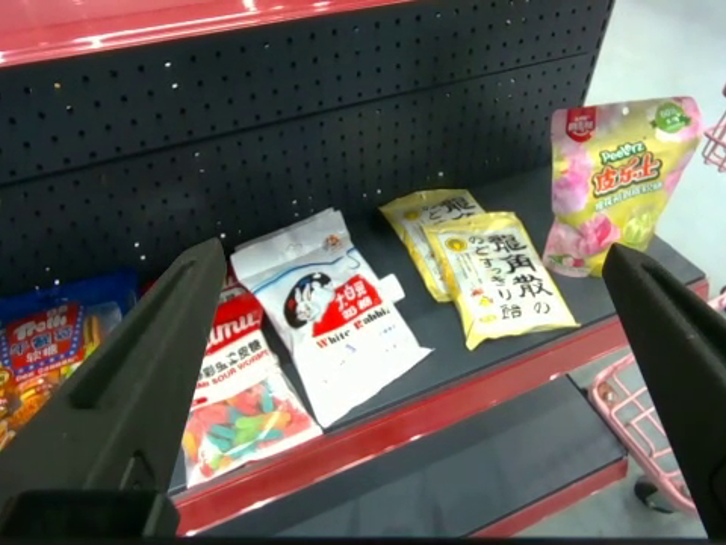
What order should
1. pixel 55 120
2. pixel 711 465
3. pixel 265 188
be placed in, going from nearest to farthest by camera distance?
pixel 711 465 → pixel 55 120 → pixel 265 188

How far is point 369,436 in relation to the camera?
1.635 ft

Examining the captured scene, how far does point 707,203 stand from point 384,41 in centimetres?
139.1

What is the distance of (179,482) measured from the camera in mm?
444

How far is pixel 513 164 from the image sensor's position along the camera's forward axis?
752 mm

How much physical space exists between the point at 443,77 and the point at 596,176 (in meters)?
0.222

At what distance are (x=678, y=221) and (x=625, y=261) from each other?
1.568m

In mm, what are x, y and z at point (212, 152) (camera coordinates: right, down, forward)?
(-169, -135, 562)

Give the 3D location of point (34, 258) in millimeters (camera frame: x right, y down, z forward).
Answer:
(-367, -16, 559)

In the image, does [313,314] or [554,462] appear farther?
[554,462]

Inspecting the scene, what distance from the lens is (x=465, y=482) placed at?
2.776 ft

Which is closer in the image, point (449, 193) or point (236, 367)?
point (236, 367)

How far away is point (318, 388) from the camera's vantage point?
495 millimetres

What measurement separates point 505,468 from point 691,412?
855 millimetres

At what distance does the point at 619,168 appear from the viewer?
53.6cm

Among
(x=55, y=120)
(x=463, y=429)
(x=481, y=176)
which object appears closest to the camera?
(x=55, y=120)

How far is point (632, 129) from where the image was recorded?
1.727 ft

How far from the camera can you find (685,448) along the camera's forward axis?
0.302ft

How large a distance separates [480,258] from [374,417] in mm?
233

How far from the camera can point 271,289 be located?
54.1 centimetres

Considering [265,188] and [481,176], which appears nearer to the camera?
[265,188]

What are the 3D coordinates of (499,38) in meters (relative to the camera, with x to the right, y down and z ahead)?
(0.169, -0.288, 0.608)

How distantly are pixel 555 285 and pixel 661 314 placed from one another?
0.527 m
